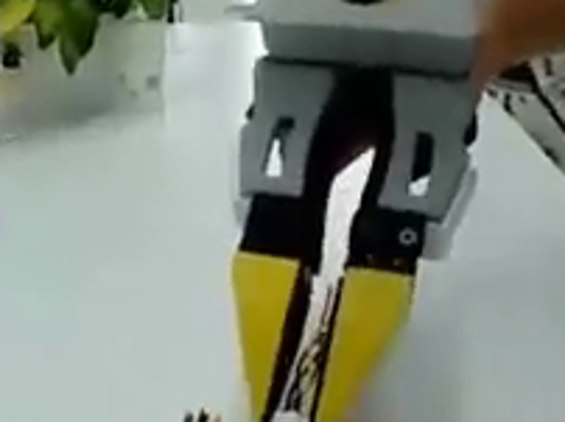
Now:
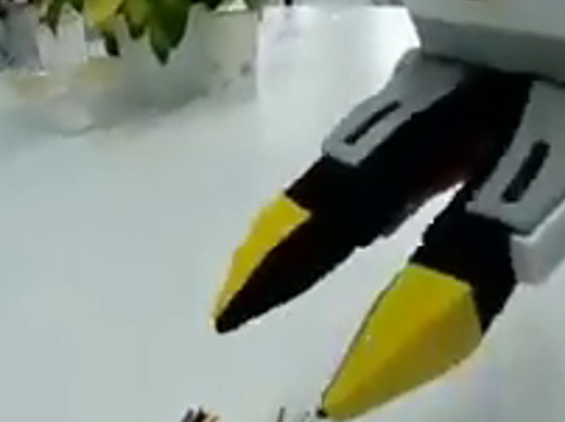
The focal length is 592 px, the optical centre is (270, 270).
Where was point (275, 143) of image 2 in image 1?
[181, 156]
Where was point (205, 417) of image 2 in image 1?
[208, 419]
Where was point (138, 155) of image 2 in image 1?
[52, 167]
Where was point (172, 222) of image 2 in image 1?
[105, 230]
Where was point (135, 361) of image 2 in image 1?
[103, 372]
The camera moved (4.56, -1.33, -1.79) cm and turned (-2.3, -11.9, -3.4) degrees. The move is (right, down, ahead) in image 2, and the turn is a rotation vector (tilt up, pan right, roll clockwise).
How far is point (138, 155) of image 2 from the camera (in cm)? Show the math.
Match in image 1: (52, 167)
Lens distortion: too large to triangulate
Depth by eye ≈ 57.8 cm
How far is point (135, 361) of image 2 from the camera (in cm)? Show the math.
Match in image 1: (103, 372)
Lens distortion: too large to triangulate
Depth by eye ≈ 29.6 cm
